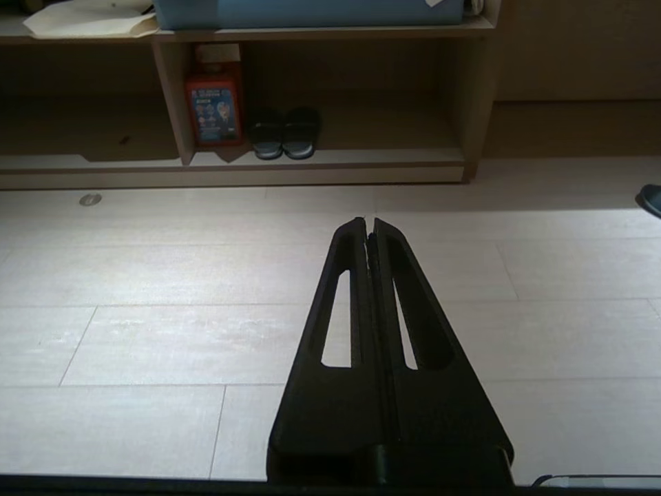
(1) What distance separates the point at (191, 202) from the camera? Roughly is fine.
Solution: 125 cm
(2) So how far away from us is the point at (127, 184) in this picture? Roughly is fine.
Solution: 129 cm
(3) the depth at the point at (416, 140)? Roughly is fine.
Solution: 135 cm
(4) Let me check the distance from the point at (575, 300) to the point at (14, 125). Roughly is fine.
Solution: 171 cm
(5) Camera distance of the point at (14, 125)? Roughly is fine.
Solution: 144 cm
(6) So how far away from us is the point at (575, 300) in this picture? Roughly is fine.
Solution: 98 cm
